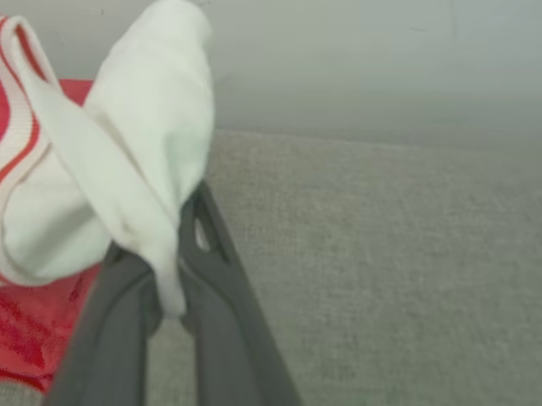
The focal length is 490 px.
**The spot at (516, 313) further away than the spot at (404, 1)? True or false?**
false

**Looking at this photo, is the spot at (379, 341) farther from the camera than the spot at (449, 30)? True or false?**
false

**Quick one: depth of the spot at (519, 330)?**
roughly 18.5 cm

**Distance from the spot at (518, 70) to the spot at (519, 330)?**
roughly 26.3 cm

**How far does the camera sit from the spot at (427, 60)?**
roughly 37.5 cm

